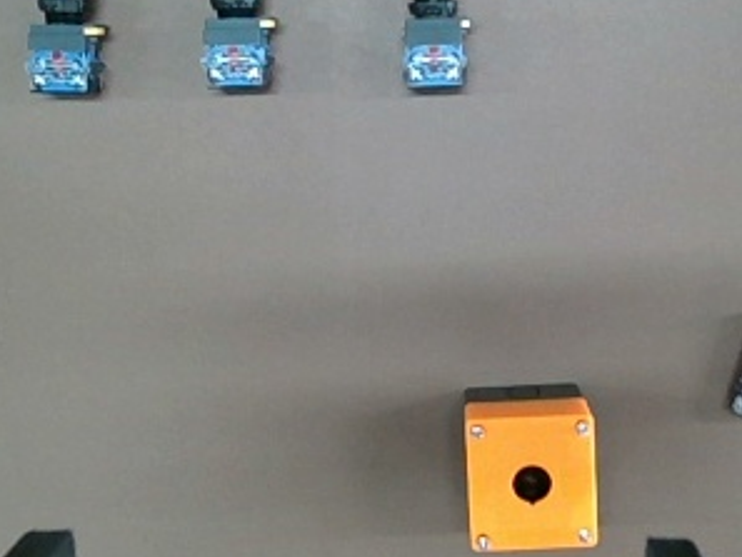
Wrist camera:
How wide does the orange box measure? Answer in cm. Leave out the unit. 7.2
